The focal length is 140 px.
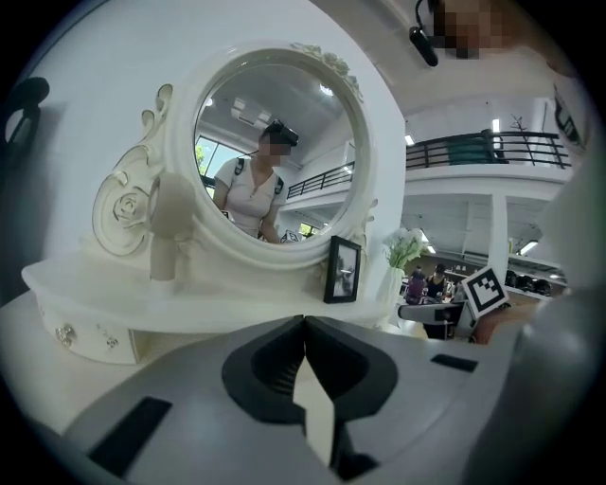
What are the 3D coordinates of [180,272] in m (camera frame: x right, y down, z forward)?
(-0.205, 0.048, 0.195)

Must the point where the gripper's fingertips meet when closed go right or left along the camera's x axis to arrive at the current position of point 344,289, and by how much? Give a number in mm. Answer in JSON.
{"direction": "right", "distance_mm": 94}

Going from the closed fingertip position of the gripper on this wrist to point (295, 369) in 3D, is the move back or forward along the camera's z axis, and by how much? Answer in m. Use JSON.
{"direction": "back", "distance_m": 0.023}

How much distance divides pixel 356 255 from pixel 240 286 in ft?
0.95

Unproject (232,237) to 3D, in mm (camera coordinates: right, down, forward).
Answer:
(-117, -11, 224)

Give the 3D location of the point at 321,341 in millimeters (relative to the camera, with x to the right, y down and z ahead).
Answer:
(12, 62, 81)

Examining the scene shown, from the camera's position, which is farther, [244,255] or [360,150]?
[360,150]

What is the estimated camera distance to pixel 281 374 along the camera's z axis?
7.1 cm

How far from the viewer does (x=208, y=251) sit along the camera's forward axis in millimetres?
215

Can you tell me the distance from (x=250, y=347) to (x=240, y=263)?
0.659 feet

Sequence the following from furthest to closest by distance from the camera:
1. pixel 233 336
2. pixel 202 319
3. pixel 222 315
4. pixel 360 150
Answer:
1. pixel 360 150
2. pixel 222 315
3. pixel 202 319
4. pixel 233 336

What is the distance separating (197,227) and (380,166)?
637mm

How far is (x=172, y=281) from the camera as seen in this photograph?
0.17m

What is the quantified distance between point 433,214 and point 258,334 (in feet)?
13.93

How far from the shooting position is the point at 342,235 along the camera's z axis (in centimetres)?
35.9

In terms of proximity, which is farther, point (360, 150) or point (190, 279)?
point (360, 150)

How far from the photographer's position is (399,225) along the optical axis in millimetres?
690

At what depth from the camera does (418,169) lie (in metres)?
2.27

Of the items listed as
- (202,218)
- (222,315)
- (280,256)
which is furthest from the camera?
(280,256)

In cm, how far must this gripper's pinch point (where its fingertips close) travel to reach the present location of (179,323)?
14.4

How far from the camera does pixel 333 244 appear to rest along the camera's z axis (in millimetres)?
320

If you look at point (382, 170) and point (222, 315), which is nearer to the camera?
point (222, 315)

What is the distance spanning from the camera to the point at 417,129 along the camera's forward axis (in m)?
3.21

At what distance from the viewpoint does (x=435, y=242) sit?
3.98 metres

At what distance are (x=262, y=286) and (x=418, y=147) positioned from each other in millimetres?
4024

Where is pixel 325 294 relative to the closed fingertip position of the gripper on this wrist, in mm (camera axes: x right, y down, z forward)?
(42, 57, 192)

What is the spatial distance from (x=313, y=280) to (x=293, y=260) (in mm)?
89
